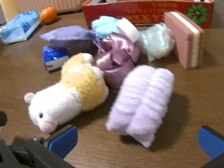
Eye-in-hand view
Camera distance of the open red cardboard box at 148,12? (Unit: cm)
43 cm
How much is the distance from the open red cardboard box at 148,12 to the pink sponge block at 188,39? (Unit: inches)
7 in
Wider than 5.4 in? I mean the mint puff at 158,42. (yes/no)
no
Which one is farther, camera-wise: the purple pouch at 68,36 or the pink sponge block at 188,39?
the purple pouch
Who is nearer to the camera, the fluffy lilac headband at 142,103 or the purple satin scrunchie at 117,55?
the fluffy lilac headband
